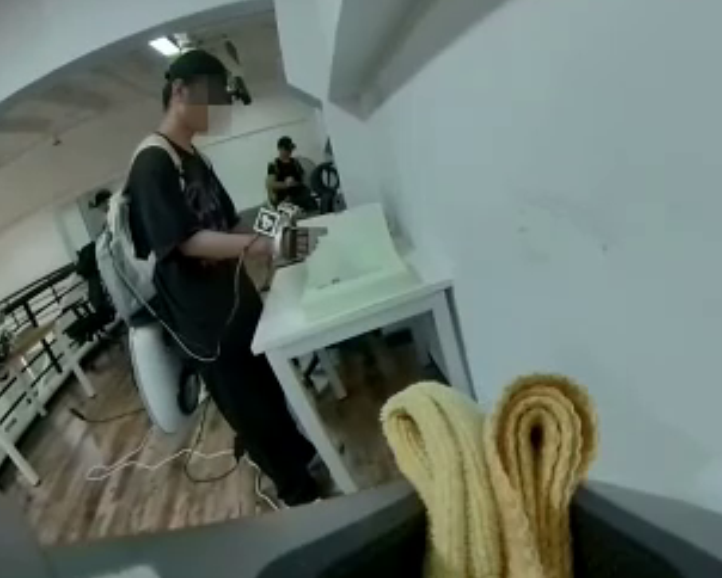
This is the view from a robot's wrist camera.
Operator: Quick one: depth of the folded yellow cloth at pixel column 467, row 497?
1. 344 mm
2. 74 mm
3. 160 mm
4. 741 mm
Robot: 2
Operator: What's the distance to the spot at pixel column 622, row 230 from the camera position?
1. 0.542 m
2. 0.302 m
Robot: 2
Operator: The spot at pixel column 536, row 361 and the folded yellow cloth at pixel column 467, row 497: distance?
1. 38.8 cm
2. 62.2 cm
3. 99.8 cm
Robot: 2
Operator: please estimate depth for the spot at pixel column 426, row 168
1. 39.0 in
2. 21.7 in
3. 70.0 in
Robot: 1
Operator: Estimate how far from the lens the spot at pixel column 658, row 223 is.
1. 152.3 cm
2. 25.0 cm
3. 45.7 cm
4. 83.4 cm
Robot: 2
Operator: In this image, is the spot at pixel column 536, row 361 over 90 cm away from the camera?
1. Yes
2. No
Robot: 2
